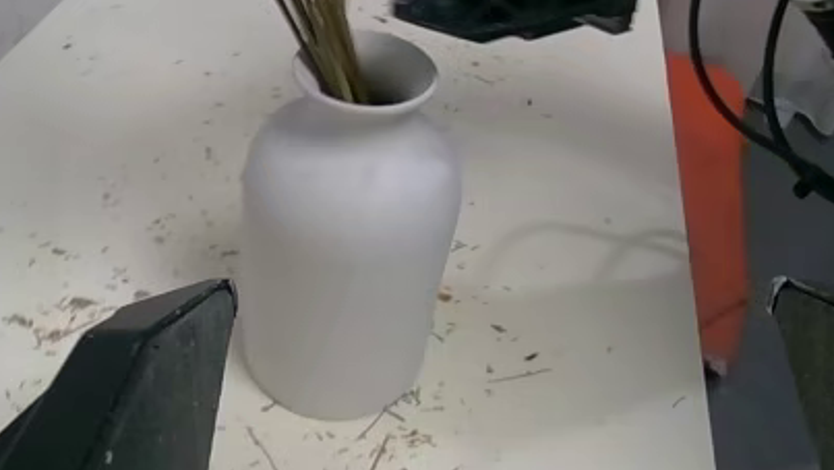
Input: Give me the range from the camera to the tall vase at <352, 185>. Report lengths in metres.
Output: 0.243 m.
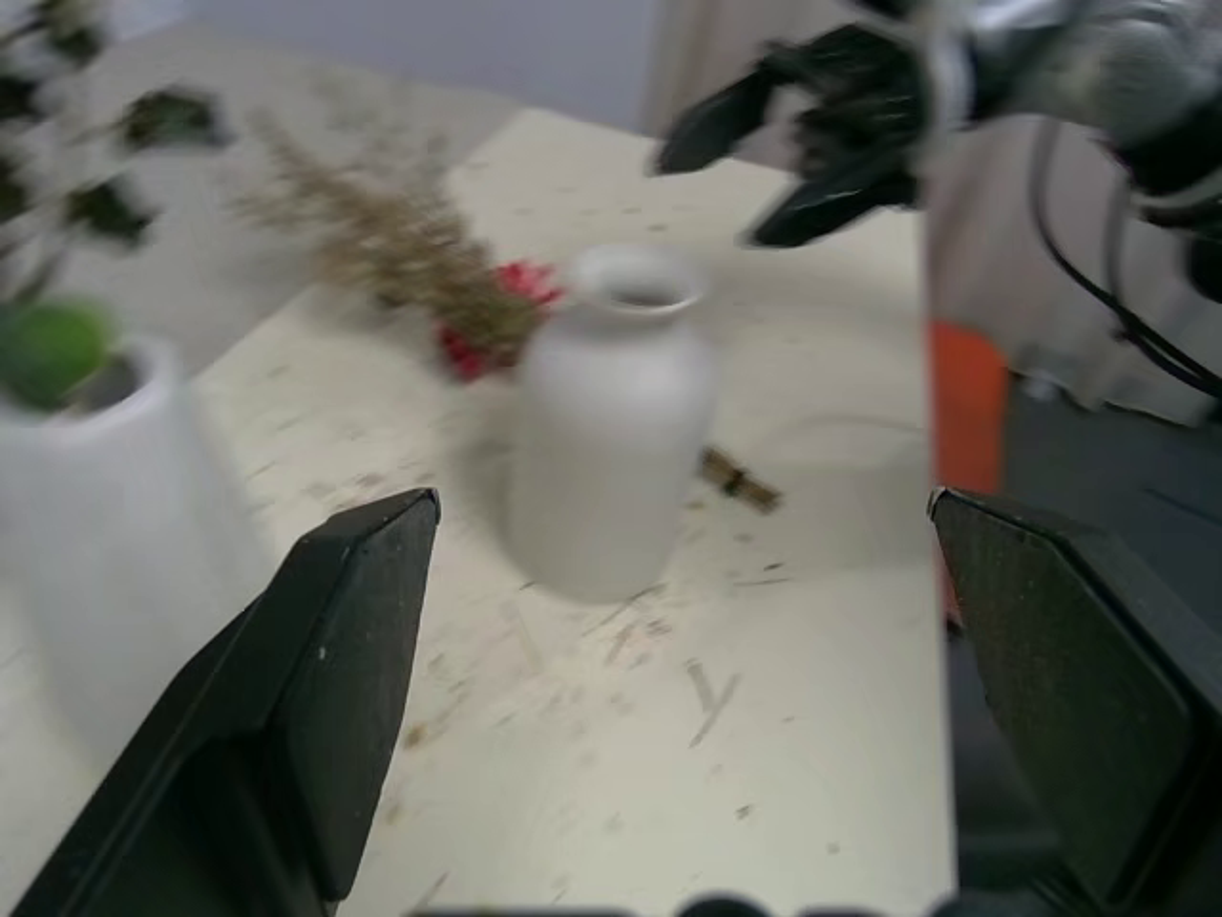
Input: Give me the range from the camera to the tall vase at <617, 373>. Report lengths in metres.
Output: 0.249 m.
